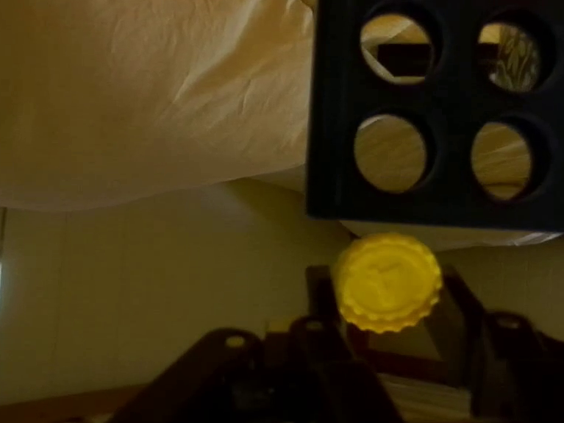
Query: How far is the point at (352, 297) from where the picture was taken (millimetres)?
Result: About 150 mm.
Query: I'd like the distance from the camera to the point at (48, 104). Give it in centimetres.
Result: That's 40.7 cm.
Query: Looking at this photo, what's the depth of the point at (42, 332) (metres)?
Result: I'd say 1.219 m.
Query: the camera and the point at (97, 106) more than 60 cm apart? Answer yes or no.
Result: no
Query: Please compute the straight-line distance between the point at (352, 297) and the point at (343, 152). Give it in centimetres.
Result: Roughly 4.2 cm in a straight line.
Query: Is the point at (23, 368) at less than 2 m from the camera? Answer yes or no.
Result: yes
